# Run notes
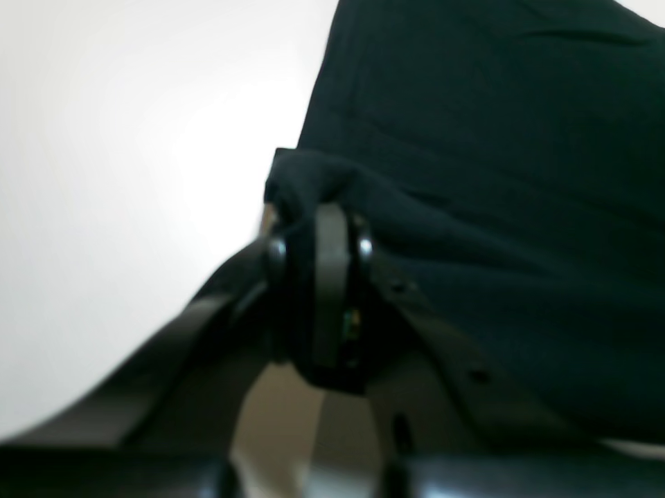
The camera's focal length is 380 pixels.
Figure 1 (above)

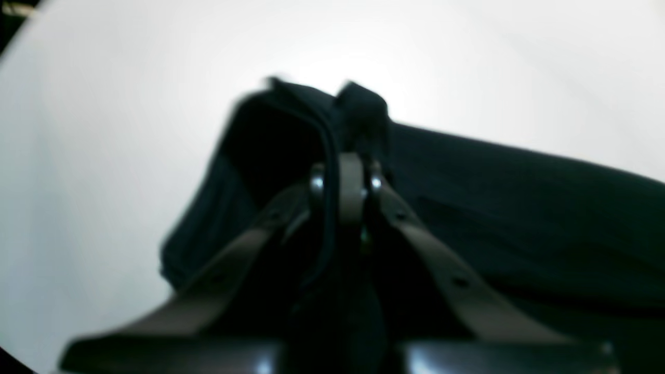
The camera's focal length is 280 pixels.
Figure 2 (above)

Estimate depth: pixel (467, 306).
2.2 in
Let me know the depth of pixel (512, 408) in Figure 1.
2.2 in
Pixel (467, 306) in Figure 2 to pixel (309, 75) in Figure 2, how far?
10.6 in
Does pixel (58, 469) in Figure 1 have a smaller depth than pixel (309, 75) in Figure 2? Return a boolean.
true
